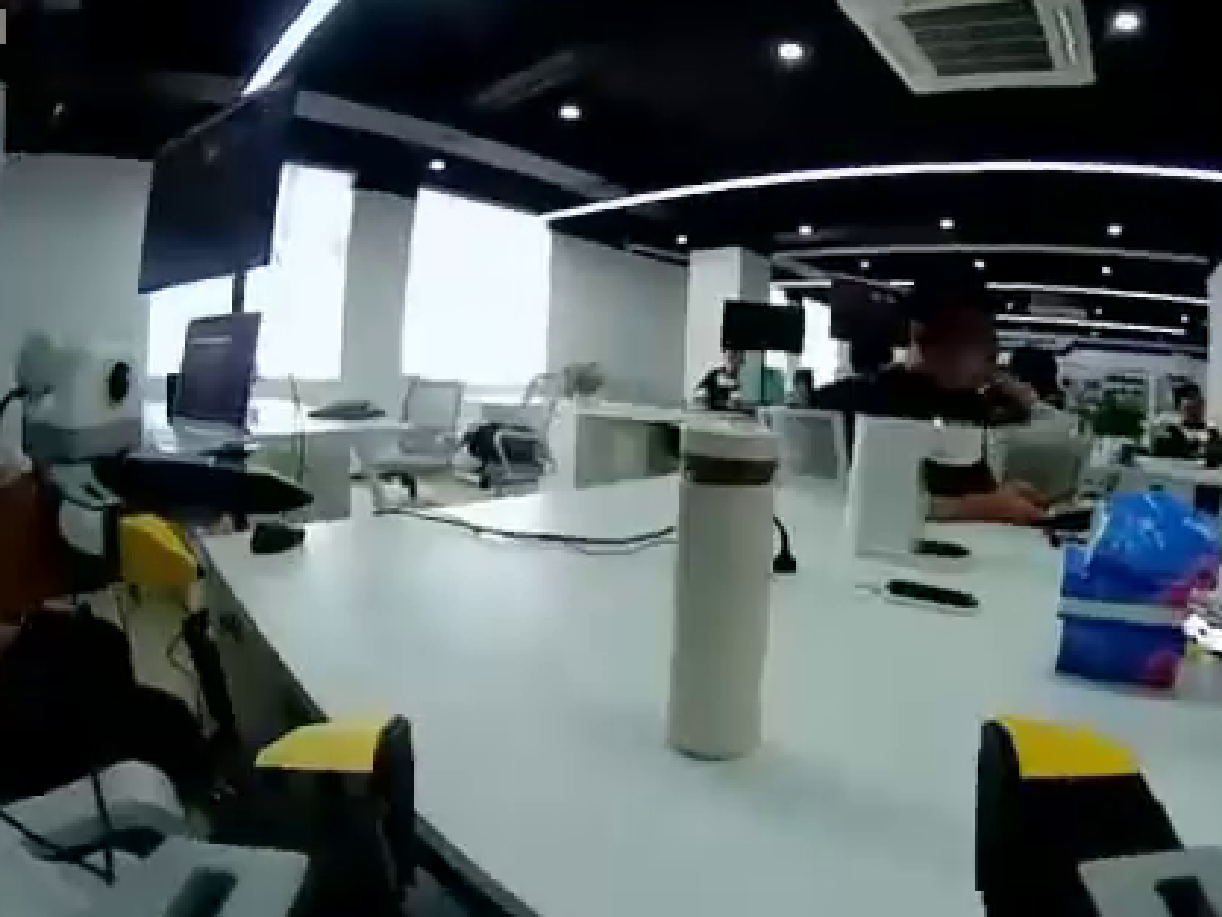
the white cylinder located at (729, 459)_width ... 0.06 m
